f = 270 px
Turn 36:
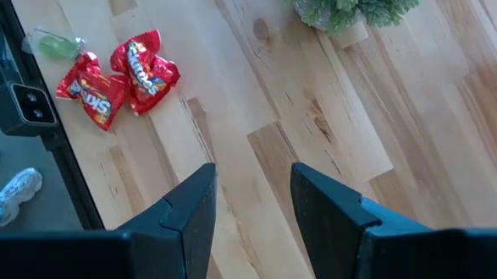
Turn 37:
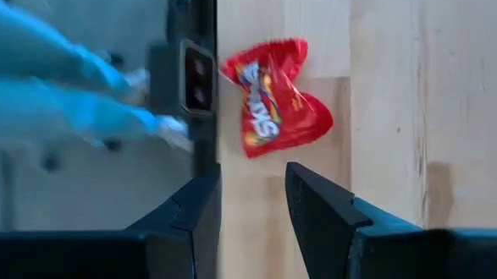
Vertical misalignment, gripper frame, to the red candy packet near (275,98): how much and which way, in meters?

up: 0.010

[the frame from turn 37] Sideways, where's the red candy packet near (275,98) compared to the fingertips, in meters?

right: 0.017

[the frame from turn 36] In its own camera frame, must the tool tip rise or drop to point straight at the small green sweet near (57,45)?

up

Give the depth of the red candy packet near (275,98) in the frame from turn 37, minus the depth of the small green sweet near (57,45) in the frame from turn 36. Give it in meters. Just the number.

-0.129

